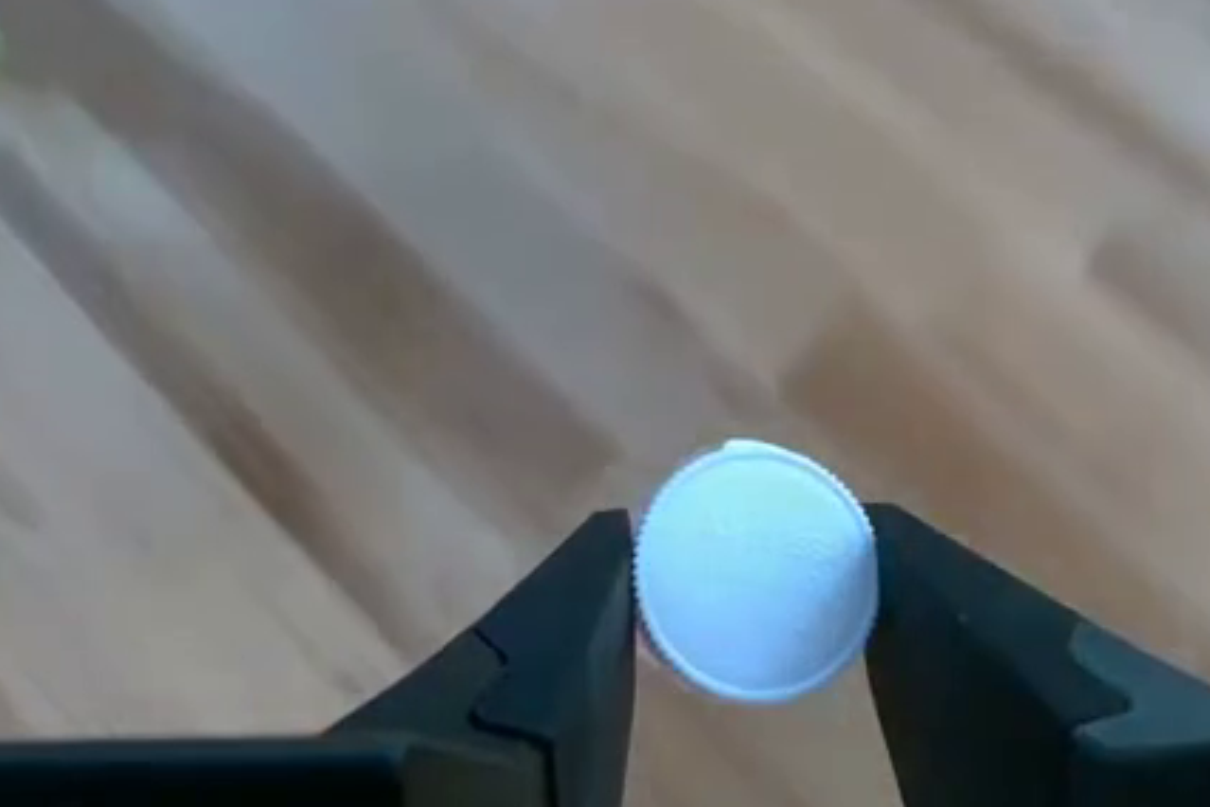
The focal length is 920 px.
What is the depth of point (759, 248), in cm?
28.6
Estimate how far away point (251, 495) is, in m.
0.274
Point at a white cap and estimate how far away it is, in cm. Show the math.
Pixel: (756, 572)
Opposite edges: (756, 441), (756, 703)
Size in the image = 703 - 441 = 262 px
True size ≈ 2.7 cm
Depth = focal length * true size / size in the image = 920 * 2.7 / 262 = 9.5 cm
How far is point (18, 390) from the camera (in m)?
0.285
